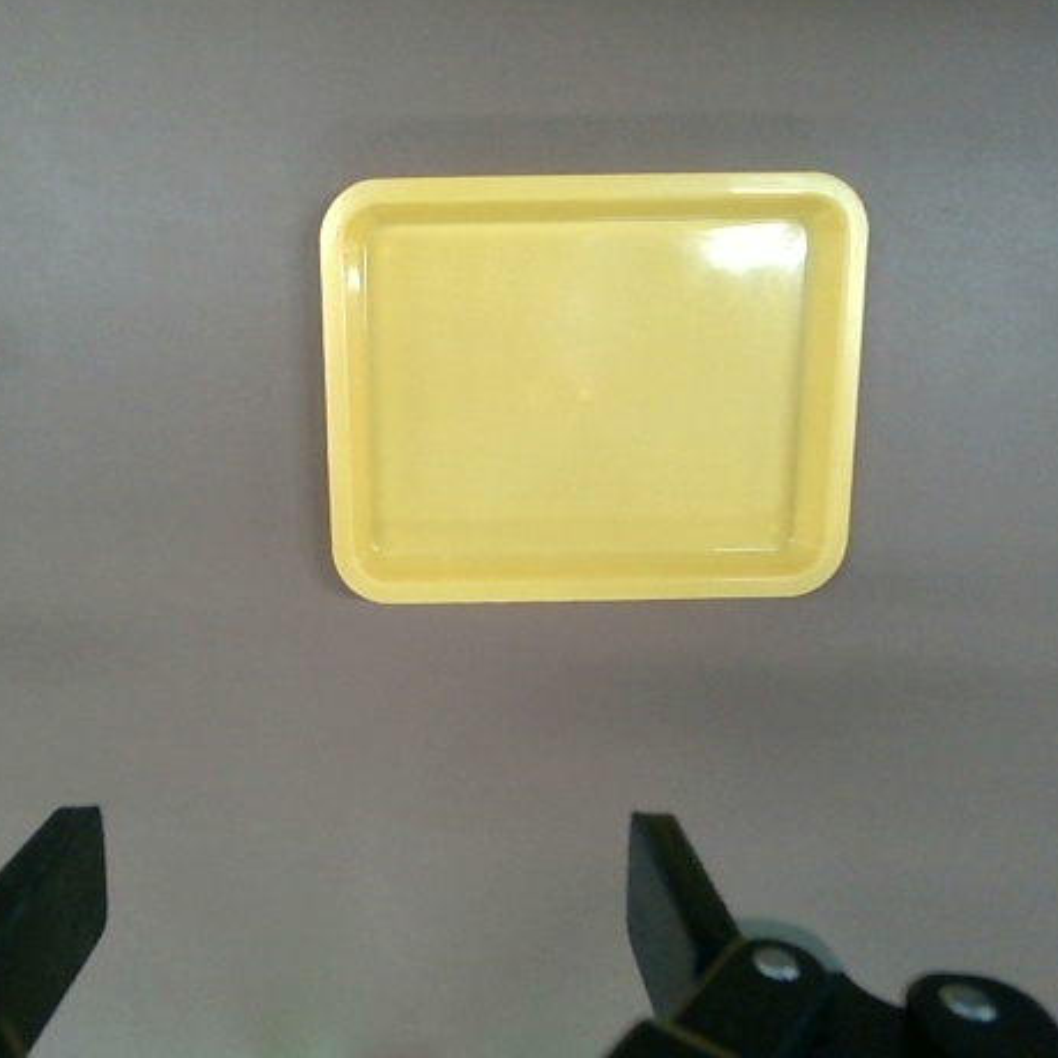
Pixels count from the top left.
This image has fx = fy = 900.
Let's figure out how wide the yellow tray is. Use m. -> 0.335
How far away from the viewer does the yellow tray sit in m? -> 0.583
